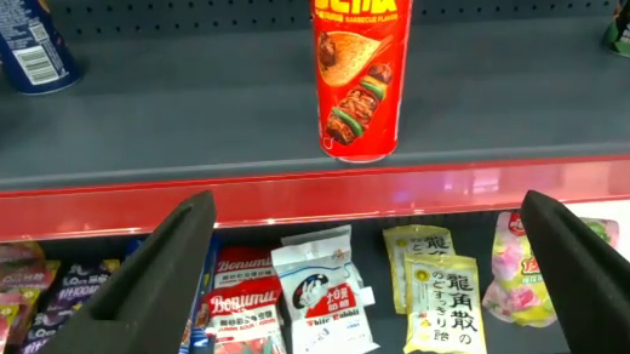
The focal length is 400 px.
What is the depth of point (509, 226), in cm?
60.1
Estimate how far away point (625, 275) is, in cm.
9.2
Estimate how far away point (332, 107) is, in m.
0.28
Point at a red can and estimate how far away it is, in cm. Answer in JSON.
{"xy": [361, 73], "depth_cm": 26.0}
